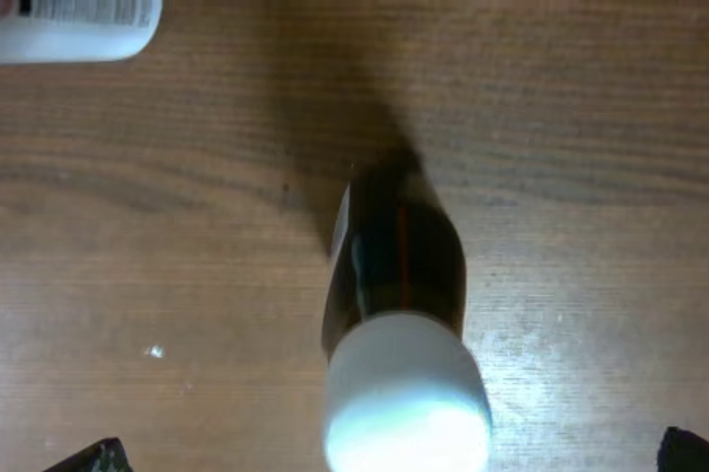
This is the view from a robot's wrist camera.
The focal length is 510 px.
1. If y counts upward from the bottom of the image, does min(y of the white squeeze bottle @ (x=25, y=24), y of the white cap @ (x=402, y=391)) equal the y of the white squeeze bottle @ (x=25, y=24)?
A. no
B. yes
A
2. If the white cap @ (x=402, y=391) should be pushed away from the white squeeze bottle @ (x=25, y=24), do the fingers go on its right or left side in the camera image?
A. right
B. left
B
3. After rotating this photo by 360 degrees, is the white squeeze bottle @ (x=25, y=24) to the right or left of the white cap @ (x=402, y=391)?
A. right
B. left
B
